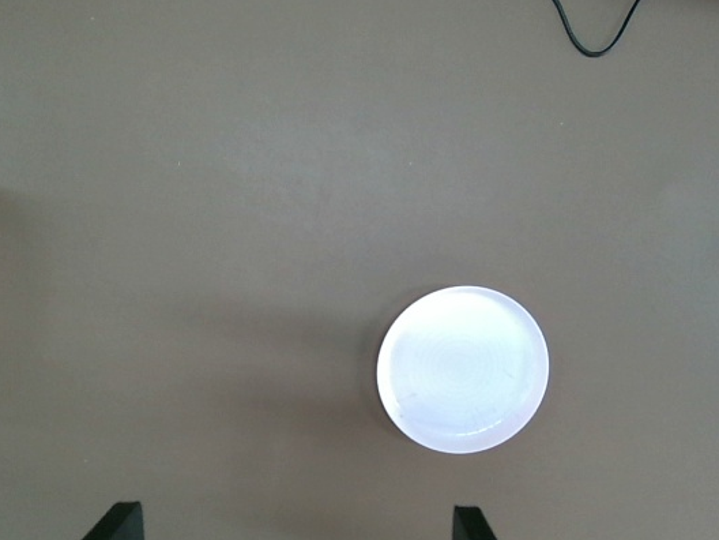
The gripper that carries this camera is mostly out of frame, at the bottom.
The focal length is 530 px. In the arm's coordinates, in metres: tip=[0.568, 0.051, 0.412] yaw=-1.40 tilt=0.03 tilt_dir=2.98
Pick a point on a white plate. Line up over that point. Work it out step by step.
White plate: pixel (463, 362)
Where the gripper would land: (328, 327)
Error right in the picture ≈ 0.148 m
Error up in the picture ≈ -0.040 m
Picture right, in the arm's axes = (cos(yaw), sin(yaw)) = (cos(-1.40), sin(-1.40)) = (0.170, -0.985)
Picture up, in the arm's axes = (-sin(yaw), cos(yaw)) = (0.985, 0.170)
Move = error right * picture right + error up * picture up = 0.148 * (0.170, -0.985) + (-0.040) * (0.985, 0.170) = (-0.014, -0.153) m
New position = tip + move = (0.568, 0.051) + (-0.014, -0.153) = (0.554, -0.102) m
Length of the move = sqrt((-0.014)^2 + (-0.153)^2) = 0.154 m
Already lined up (within 0.02 m)? 0.154 >= 0.02, so no
